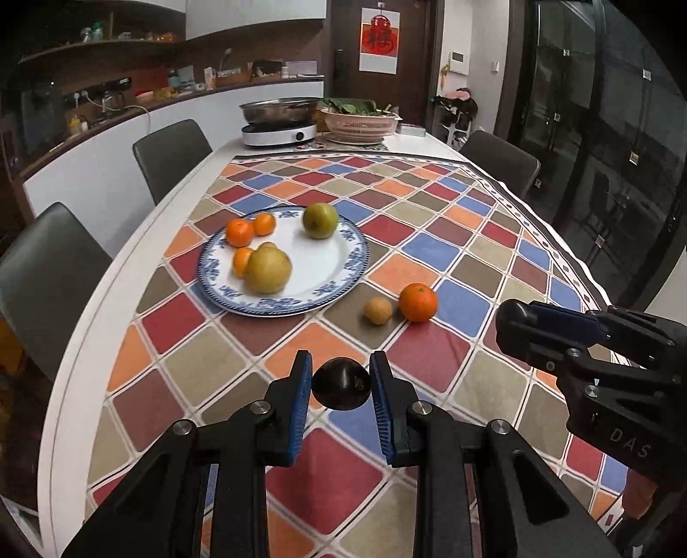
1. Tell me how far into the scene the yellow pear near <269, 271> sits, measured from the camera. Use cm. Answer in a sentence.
The yellow pear near <269, 271> sits about 25.4 cm away.
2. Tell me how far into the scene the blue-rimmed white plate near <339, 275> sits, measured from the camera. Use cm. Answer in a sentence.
The blue-rimmed white plate near <339, 275> sits about 29.3 cm away.
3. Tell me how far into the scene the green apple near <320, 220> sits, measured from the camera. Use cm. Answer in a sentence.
The green apple near <320, 220> sits about 32.5 cm away.
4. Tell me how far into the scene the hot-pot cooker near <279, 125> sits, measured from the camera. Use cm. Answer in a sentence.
The hot-pot cooker near <279, 125> sits about 66.4 cm away.
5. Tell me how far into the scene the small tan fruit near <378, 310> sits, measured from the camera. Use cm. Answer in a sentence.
The small tan fruit near <378, 310> sits about 24.5 cm away.
